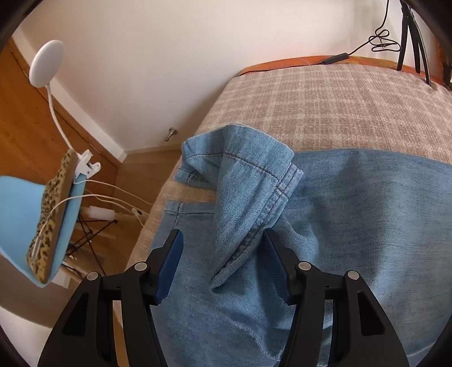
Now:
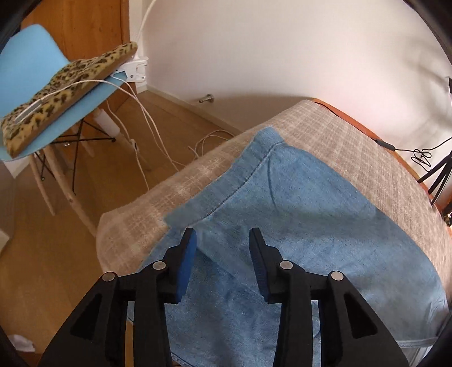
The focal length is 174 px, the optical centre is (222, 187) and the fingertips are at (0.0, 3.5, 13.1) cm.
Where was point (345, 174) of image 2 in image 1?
[283, 140]
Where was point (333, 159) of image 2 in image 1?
[264, 131]
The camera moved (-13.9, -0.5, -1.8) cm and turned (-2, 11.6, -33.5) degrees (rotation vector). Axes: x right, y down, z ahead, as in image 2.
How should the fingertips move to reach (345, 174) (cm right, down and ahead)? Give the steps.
Match in image 1: (283, 140)
Lens distortion: too large to triangulate
Depth by eye ≈ 22.4 cm
Right of the camera ≈ 19.4 cm
Down from the camera ≈ -1.9 cm
From the fingertips = (right, down, depth) − fingertips = (19.4, -1.9, 22.4) − (0.0, 3.5, 13.1) = (19.4, -5.4, 9.3) cm
Would the fingertips close on that exact spot? no
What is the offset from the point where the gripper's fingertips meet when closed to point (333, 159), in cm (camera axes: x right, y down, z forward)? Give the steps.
Match in image 1: (264, 131)
Lens distortion: too large to triangulate
Depth by eye ≈ 24.5 cm
Right of the camera ≈ 18.5 cm
Down from the camera ≈ -4.6 cm
From the fingertips = (right, down, depth) − fingertips = (18.5, -4.6, 24.5) − (0.0, 3.5, 13.1) = (18.5, -8.1, 11.4) cm
Would the fingertips close on that exact spot? no
